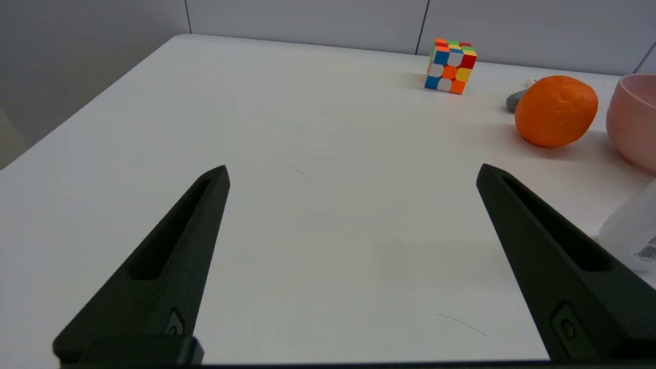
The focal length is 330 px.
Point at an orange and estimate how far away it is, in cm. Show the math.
Pixel: (556, 106)
Endpoints: (525, 94), (587, 129)
Span in the image = √((587 - 525)² + (129 - 94)²) = 71 px
Real span ≈ 7.2 cm
Depth = focal length · real span / span in the image = 330 · 7.2 / 71 = 33.5 cm
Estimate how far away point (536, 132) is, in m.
0.361
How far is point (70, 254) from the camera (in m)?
0.225
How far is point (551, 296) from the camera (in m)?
0.082
